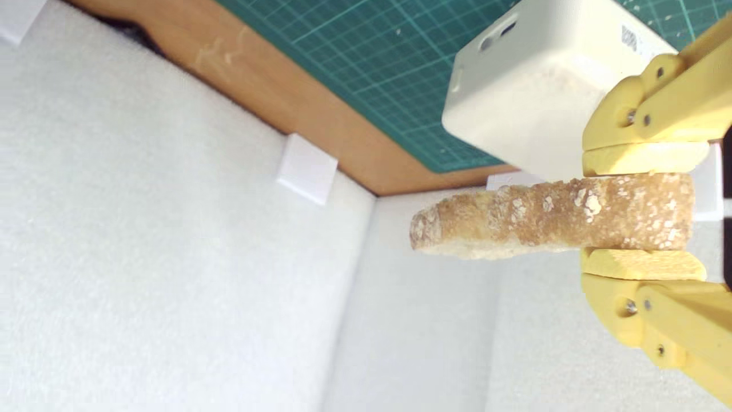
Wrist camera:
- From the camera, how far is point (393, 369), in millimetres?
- approximately 523 millimetres
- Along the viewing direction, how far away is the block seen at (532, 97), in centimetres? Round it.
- approximately 27 centimetres
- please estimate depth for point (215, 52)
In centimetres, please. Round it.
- approximately 43 centimetres
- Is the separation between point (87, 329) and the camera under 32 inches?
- yes
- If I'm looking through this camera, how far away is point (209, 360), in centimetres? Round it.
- approximately 47 centimetres
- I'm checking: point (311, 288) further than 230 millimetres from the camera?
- yes
